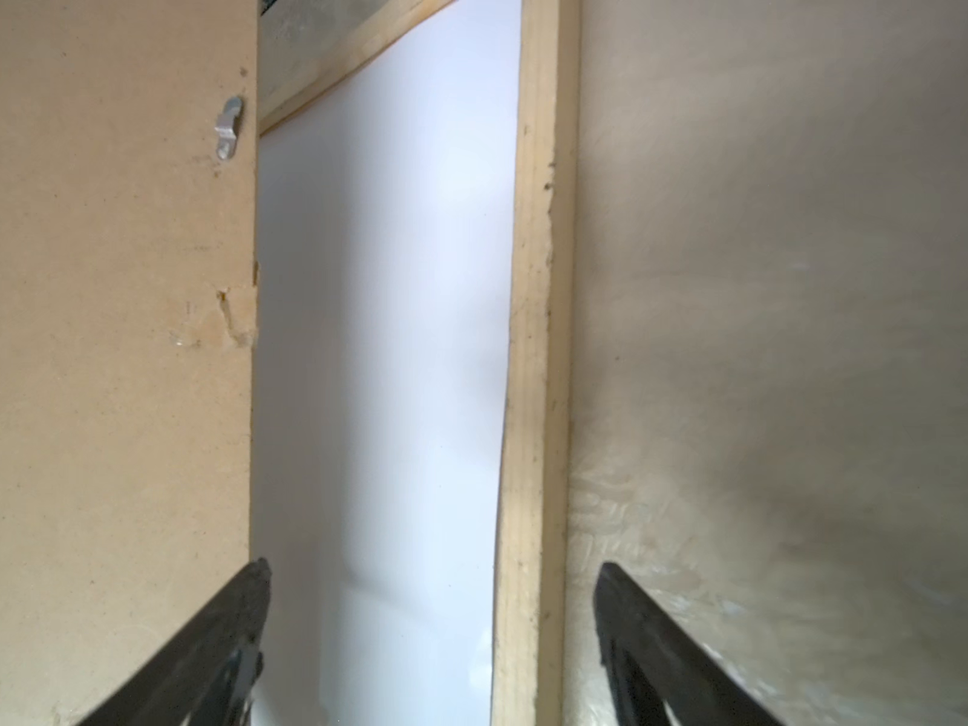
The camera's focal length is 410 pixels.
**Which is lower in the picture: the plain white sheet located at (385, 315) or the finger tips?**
the finger tips

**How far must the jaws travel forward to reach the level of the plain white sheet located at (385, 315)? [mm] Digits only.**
129

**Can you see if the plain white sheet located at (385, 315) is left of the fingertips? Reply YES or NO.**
YES

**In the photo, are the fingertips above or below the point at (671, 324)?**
below

